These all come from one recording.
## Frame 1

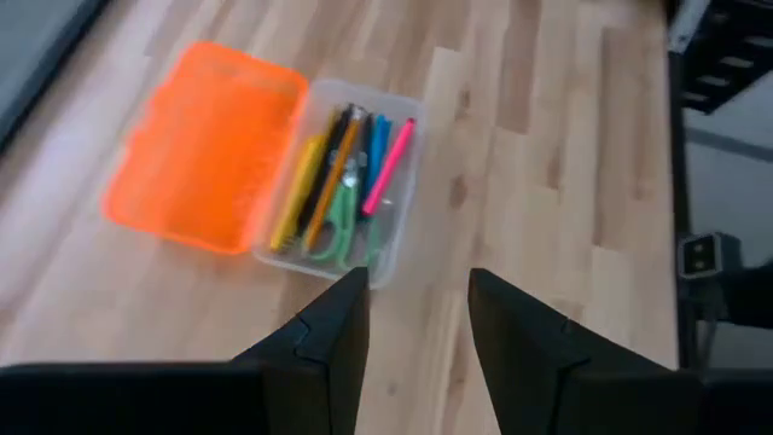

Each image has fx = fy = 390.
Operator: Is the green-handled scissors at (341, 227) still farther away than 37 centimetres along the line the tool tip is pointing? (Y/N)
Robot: N
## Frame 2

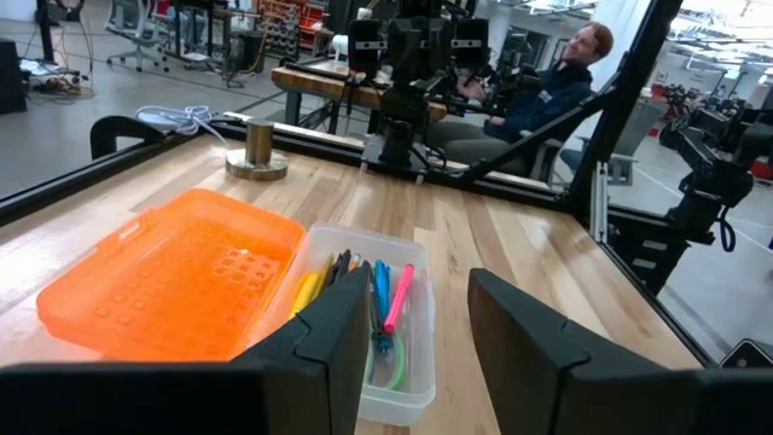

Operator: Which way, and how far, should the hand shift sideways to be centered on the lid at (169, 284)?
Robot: Left by 20.4 centimetres
